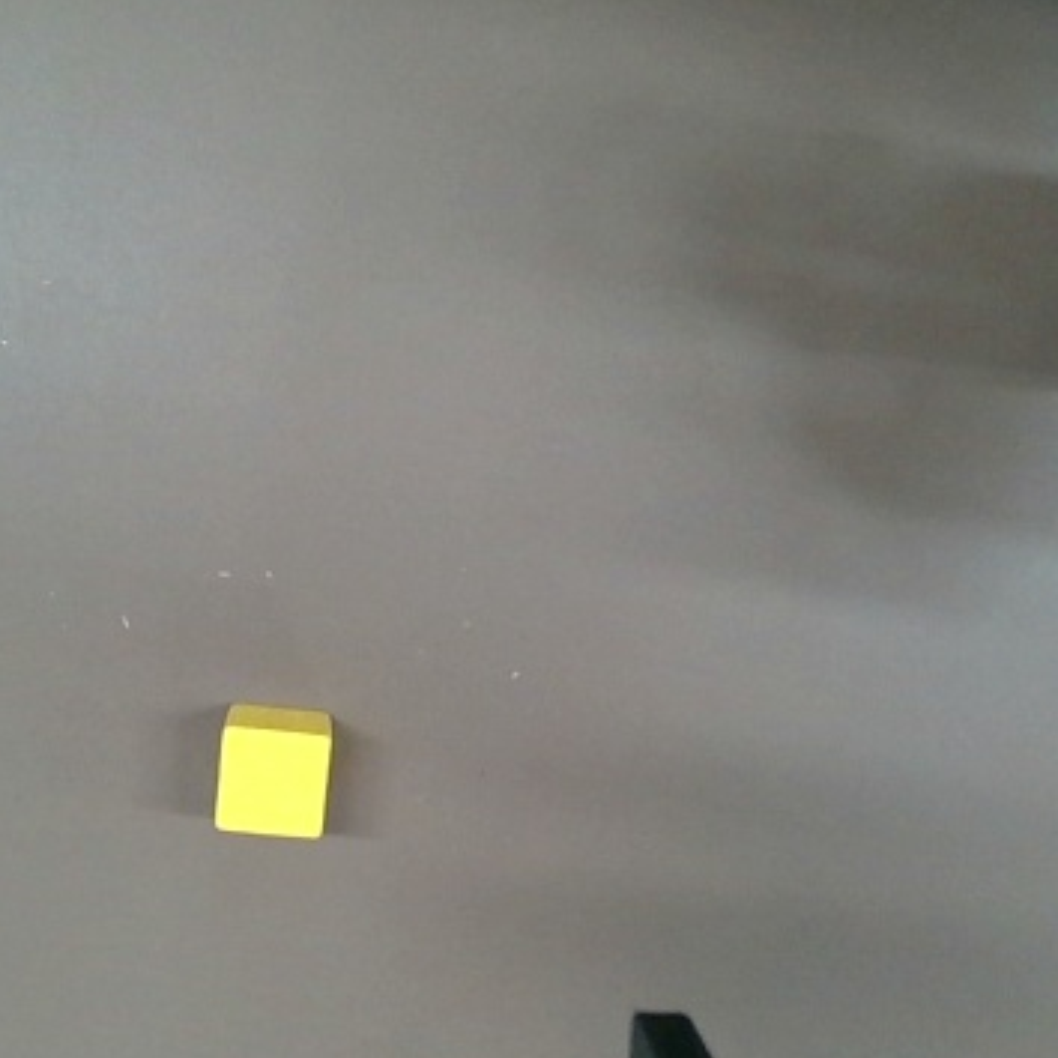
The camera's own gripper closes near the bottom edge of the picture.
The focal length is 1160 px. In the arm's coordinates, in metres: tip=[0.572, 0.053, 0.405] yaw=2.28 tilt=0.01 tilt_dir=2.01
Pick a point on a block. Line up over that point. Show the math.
Block: pixel (273, 757)
Spot straight below the gripper: (339, 642)
Error right in the picture ≈ -0.031 m
Error up in the picture ≈ -0.046 m
Picture right, in the arm's axes = (cos(yaw), sin(yaw)) = (cos(2.28), sin(2.28)) = (-0.651, 0.759)
Picture up, in the arm's axes = (-sin(yaw), cos(yaw)) = (-0.759, -0.651)
Move = error right × picture right + error up × picture up = -0.031 × (-0.651, 0.759) + (-0.046) × (-0.759, -0.651) = (0.055, 0.006) m
Goal = tip + move = (0.572, 0.053) + (0.055, 0.006) = (0.627, 0.059) m
Length of the move = √(0.055² + 0.006²) = 0.055 m
Lined up to begin with (within 0.02 m)? 0.055 ≥ 0.02, so no
